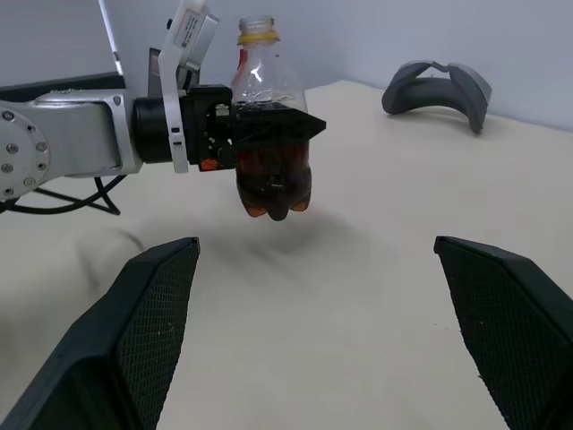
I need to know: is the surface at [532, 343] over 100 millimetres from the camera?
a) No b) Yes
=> a
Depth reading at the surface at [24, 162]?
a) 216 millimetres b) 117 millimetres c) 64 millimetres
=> a
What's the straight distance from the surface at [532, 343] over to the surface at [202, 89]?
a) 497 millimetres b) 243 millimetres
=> b
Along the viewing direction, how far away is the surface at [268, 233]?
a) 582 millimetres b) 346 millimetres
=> b
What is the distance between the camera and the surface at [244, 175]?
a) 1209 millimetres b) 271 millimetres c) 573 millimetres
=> b
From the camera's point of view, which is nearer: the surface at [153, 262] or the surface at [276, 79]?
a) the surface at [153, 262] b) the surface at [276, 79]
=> a
